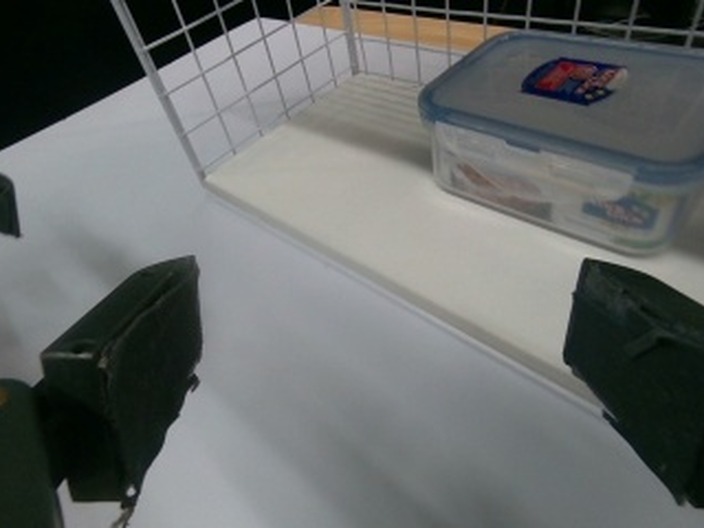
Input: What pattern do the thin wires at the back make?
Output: They cross to make a grid of open rectangles.
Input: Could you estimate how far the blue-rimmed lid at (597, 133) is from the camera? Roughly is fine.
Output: 0.18 meters
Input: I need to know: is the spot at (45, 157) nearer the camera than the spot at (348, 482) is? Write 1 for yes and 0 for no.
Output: 0
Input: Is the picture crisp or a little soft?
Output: It is a little soft and grainy.
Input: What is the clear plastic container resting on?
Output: A white shelf or board
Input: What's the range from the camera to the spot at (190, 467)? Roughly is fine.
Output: 0.19 meters
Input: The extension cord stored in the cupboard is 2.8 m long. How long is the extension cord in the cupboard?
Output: 2.8 m
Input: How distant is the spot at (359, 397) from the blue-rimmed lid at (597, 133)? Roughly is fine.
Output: 0.14 meters
